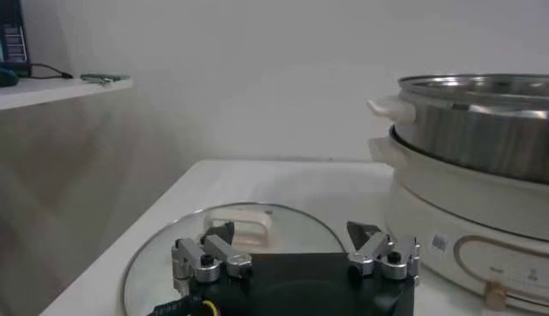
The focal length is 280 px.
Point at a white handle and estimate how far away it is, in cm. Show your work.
Position in the image: (389, 107)
Edge pixels: (371, 109), (414, 109)
Span in pixels = 414 - 371 = 43 px
Actual span: about 4.9 cm
Distance from the camera = focal length * actual span / span in pixels = 280 * 4.9 / 43 = 31.9 cm
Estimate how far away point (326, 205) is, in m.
0.509
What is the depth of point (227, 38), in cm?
63.5
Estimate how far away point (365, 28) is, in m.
0.596
